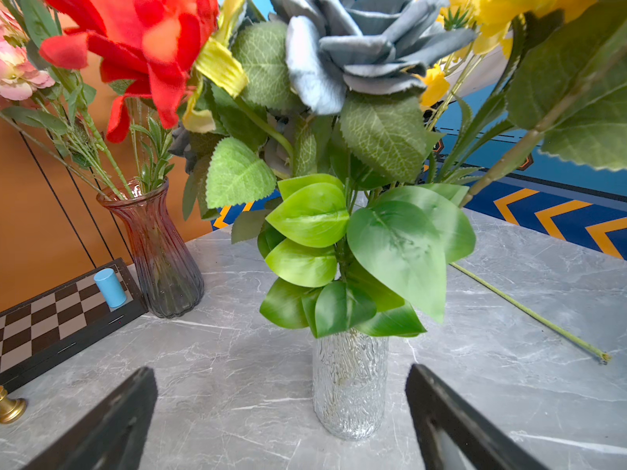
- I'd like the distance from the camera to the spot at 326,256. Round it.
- 17 centimetres
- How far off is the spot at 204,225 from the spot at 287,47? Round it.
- 62 centimetres
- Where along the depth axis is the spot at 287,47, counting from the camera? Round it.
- 11 centimetres
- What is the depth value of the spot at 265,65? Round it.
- 12 centimetres
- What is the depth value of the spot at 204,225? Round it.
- 66 centimetres
